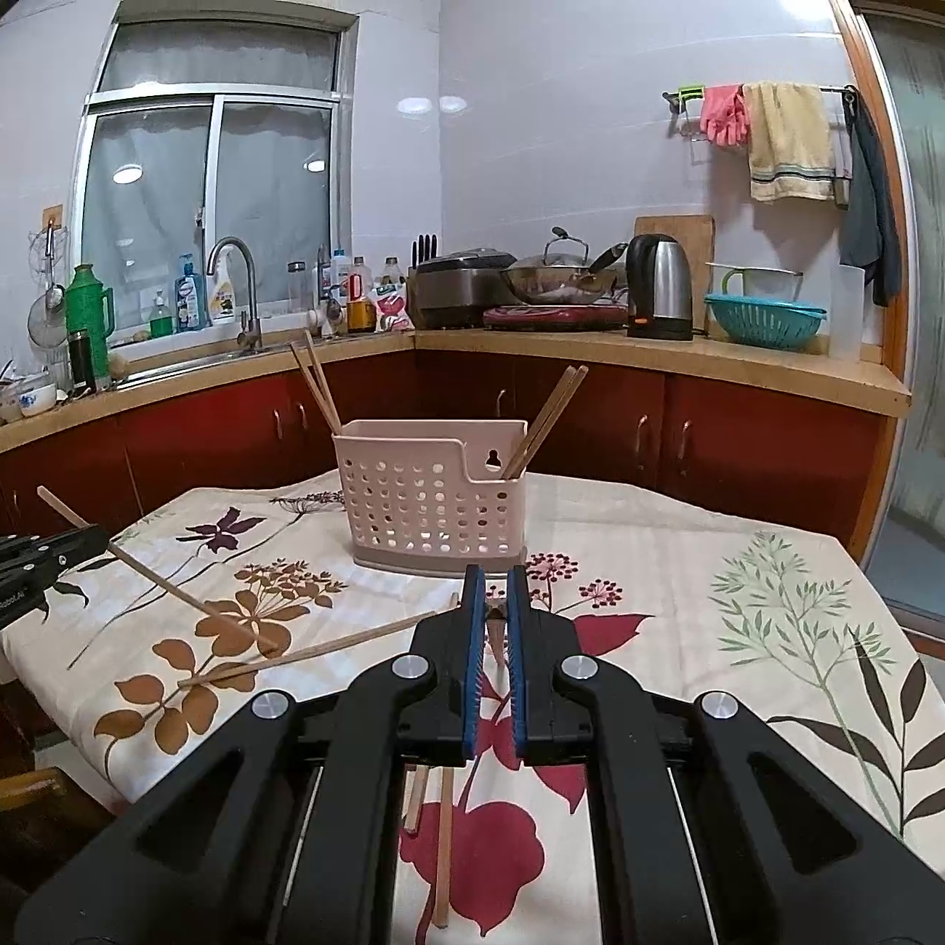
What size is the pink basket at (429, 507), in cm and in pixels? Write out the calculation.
Real size ≈ 16.0 cm
Edge pixels: (429, 420), (429, 575)
Apparent size = 575 - 420 = 155 px
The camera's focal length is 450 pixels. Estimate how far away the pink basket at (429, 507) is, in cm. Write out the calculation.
Depth = focal length · real size / apparent size = 450 · 16.0 / 155 = 46.5 cm
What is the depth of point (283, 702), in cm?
6.6
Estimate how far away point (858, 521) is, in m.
0.535
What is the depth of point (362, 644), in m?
0.352
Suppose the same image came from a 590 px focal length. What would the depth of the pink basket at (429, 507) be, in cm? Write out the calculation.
Depth = focal length · real size / apparent size = 590 · 16.0 / 155 = 60.9 cm
